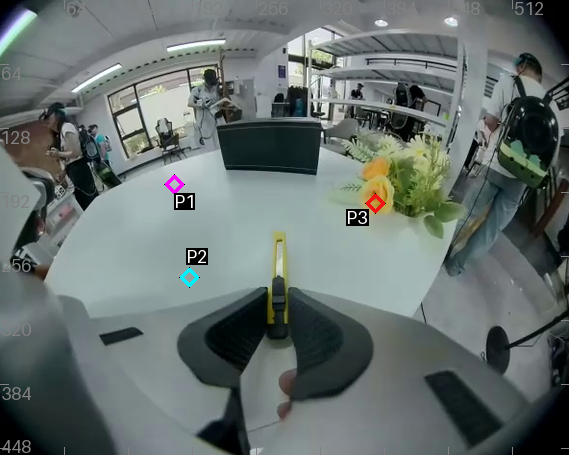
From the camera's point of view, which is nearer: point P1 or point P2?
point P2
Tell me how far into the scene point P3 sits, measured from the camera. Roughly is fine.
146mm
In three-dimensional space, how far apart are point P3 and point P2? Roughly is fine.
209mm
